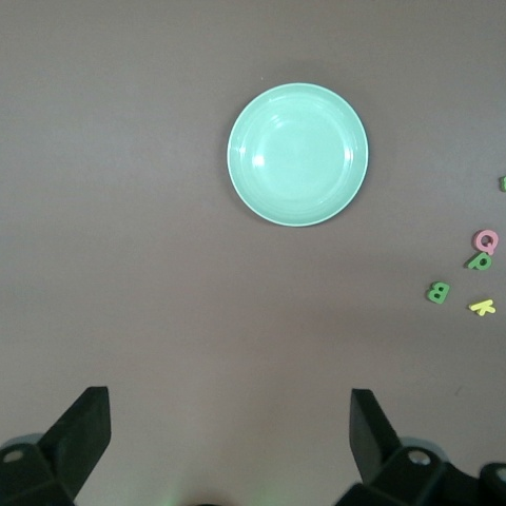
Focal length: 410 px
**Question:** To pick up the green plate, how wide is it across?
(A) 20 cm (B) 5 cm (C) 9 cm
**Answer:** A

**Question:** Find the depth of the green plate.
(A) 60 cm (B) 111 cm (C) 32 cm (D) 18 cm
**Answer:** A

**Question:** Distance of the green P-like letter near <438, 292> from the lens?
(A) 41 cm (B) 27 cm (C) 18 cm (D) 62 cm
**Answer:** D

